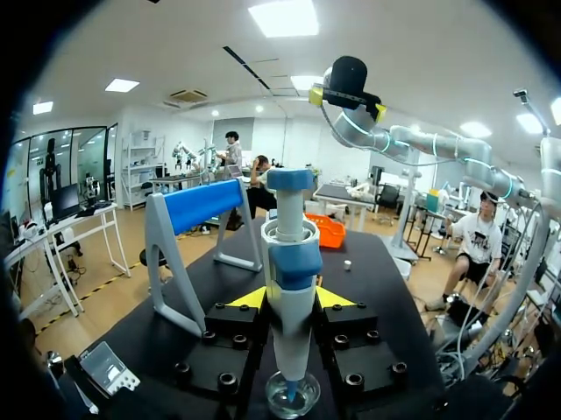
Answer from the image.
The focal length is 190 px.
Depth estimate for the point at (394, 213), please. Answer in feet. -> 16.5 feet
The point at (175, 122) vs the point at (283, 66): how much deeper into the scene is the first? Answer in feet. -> 6.7 feet
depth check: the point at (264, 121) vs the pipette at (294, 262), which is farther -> The point at (264, 121)
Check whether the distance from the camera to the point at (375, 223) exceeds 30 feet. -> No
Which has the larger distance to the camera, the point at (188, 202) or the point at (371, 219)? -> The point at (371, 219)
